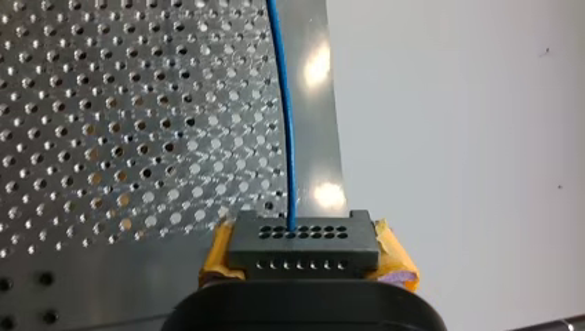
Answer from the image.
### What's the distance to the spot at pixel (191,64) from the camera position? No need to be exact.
36 cm

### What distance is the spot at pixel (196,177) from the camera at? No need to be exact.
36 cm

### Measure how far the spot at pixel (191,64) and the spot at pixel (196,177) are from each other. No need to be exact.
10 cm

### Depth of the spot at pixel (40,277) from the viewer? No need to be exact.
33 cm

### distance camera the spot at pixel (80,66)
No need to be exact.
34 cm

